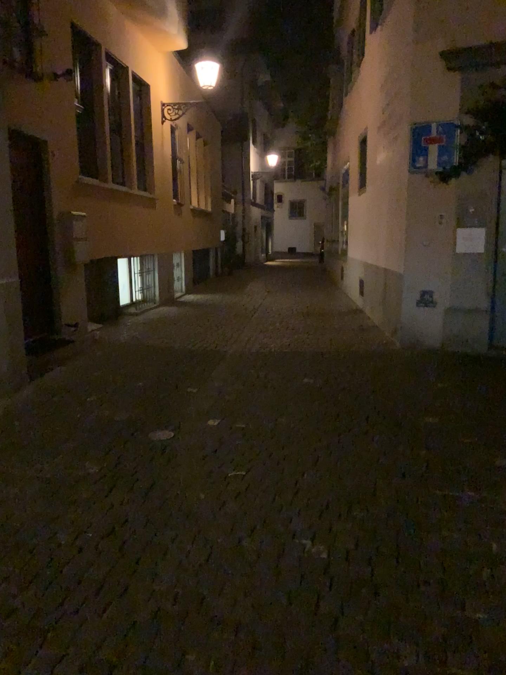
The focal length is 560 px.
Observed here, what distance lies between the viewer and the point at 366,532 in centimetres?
284

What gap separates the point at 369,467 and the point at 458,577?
1133mm

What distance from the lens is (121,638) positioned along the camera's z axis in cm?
210

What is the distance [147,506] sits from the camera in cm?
309

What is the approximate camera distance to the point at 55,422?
427 centimetres

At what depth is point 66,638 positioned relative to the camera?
2.09 metres

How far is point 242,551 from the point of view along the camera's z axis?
8.84 feet

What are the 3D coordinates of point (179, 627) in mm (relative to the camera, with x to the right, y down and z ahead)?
(-281, 1150, 2170)

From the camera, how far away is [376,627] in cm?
219

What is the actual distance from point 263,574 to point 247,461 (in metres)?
1.21

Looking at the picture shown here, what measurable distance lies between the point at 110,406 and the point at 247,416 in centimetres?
116

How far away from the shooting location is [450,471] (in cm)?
346

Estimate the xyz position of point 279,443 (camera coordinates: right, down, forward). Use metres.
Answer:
(0.20, 0.80, 3.99)

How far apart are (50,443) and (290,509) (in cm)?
180

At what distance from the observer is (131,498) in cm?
317

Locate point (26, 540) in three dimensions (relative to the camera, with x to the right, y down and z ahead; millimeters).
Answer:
(-1089, 1015, 2707)
